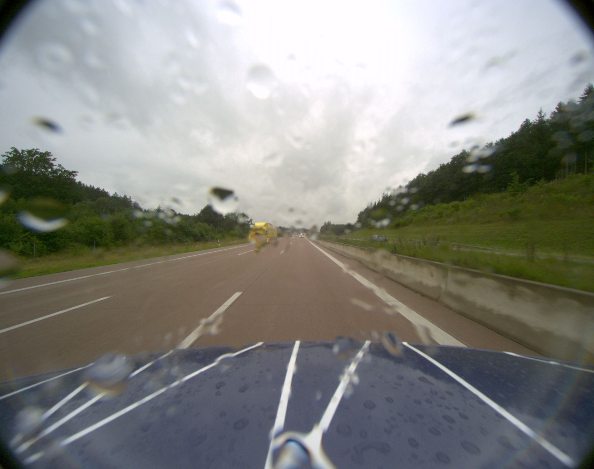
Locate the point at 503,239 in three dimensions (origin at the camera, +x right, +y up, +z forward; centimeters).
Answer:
(2750, -33, 2799)

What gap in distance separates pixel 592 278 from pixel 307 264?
923cm

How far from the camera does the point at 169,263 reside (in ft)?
45.6

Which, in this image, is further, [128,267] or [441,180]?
[441,180]

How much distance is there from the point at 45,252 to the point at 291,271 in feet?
91.3

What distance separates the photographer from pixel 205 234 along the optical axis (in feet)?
176

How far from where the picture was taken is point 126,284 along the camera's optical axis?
25.8ft

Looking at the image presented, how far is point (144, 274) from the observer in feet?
32.1

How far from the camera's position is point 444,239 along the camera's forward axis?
127 ft

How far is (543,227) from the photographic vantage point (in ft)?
85.6

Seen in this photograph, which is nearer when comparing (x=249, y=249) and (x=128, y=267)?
(x=128, y=267)

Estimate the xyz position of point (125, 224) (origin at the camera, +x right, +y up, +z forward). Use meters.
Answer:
(-26.50, 1.84, 31.98)

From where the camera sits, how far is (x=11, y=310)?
524 centimetres

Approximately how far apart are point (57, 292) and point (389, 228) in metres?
80.9

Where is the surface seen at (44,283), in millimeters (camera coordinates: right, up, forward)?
(-10117, -1876, 8320)

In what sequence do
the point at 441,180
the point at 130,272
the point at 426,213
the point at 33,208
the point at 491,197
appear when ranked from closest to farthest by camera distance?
the point at 130,272 → the point at 33,208 → the point at 491,197 → the point at 426,213 → the point at 441,180

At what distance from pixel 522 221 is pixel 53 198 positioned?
87291 millimetres

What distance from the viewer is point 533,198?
118 feet

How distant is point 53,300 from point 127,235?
33.8 metres

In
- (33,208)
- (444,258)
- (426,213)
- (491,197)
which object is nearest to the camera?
(444,258)

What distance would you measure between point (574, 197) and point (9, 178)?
9169cm

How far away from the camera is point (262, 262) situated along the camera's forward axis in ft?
41.8

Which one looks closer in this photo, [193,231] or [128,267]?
[128,267]
